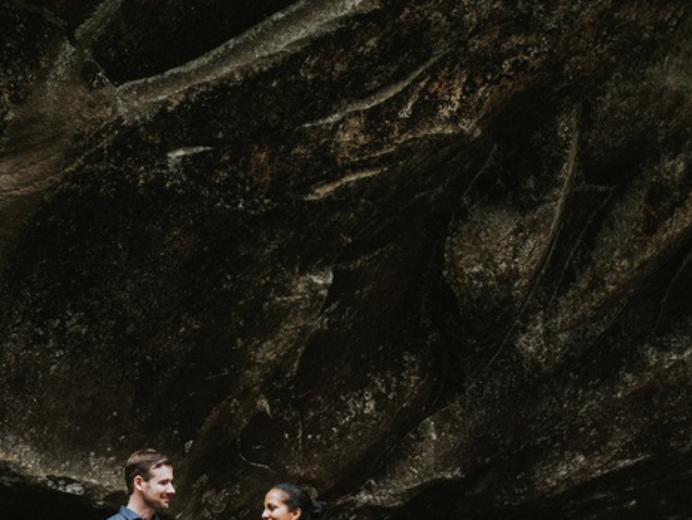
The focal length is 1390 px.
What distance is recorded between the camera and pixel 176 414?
28.0 ft

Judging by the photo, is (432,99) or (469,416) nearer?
(432,99)

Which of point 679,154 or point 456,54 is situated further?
point 679,154

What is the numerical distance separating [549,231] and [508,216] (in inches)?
12.0

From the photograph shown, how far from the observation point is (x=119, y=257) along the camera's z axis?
8.04m

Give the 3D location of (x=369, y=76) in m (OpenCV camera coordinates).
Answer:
(0.13, -1.04, 7.96)

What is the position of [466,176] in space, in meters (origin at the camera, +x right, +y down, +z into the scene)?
(0.77, -0.54, 9.05)

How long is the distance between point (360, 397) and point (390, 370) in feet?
0.92

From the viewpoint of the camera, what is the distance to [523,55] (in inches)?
325

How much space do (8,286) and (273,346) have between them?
5.61 ft

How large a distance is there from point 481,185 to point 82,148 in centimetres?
287

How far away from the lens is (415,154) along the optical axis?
8282 millimetres

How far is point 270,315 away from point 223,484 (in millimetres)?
1269

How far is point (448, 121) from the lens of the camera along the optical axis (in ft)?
27.0

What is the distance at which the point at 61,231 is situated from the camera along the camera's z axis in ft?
25.7

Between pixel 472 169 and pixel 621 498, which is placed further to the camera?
pixel 621 498

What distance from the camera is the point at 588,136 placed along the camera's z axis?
931 cm

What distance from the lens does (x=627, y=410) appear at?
1008 cm

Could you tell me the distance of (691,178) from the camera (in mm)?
9702

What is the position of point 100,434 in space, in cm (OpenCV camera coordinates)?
(-149, 106, 833)

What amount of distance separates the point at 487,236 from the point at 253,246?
1.75m
